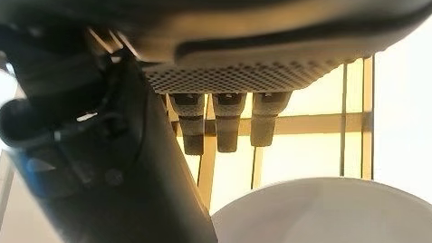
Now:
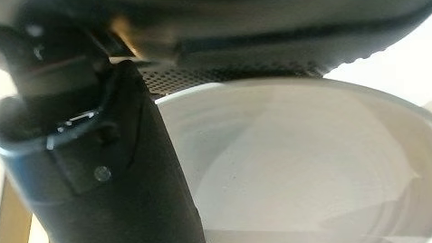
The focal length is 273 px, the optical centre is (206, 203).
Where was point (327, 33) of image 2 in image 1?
on the gripper
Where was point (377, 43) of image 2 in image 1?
on the gripper
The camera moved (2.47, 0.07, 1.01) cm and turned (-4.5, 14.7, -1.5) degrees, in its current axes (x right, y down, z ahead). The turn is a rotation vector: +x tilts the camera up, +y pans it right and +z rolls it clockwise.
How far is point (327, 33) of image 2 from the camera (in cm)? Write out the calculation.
Same point in image 1: it moves with the camera, so can't triangulate
Estimated depth ≈ 5.0 cm
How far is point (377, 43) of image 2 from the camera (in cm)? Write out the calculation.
Same point in image 1: it moves with the camera, so can't triangulate
Estimated depth ≈ 5.5 cm
